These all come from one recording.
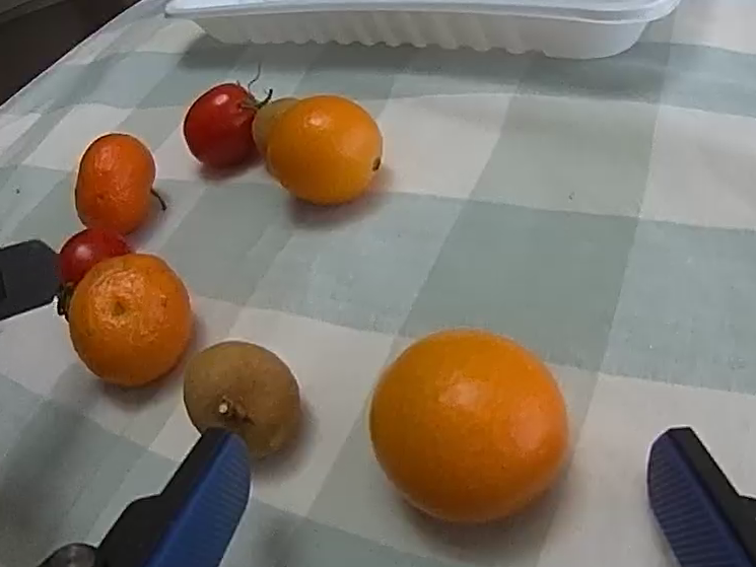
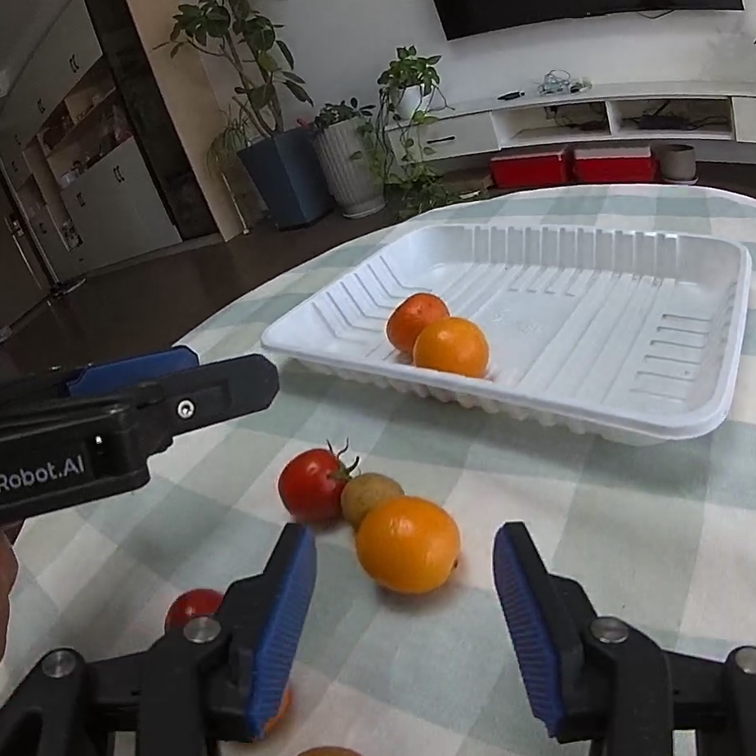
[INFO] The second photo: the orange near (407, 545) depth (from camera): 16.4cm
